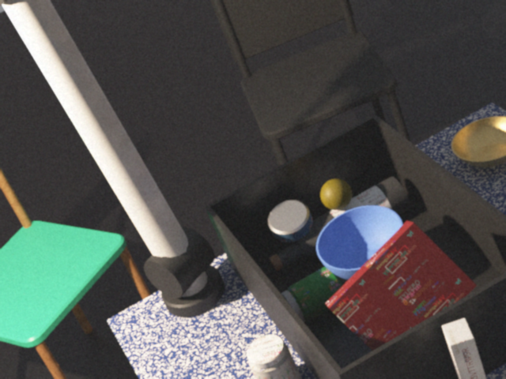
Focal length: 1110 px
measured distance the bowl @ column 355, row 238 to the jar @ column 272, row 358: 0.34 metres
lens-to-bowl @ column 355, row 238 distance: 2.13 metres
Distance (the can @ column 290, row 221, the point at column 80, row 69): 0.52 metres
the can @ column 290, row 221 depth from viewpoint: 2.18 metres
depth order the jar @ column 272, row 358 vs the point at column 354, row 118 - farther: the point at column 354, row 118
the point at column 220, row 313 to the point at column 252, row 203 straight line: 0.23 metres
